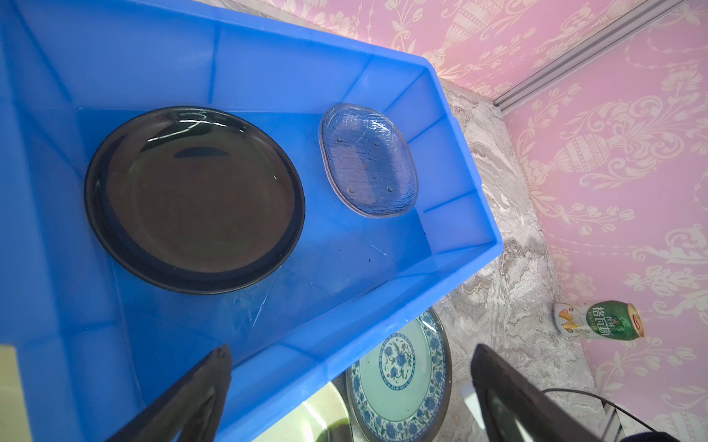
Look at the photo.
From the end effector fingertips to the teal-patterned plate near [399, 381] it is 0.23 m.
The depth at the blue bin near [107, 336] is 0.14 m.
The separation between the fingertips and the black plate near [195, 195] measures 0.18 m.
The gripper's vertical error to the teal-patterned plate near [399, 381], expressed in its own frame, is 0.19 m down.
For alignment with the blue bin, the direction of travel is left.
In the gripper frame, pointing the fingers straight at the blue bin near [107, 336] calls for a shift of 0.14 m left and 0.03 m down.
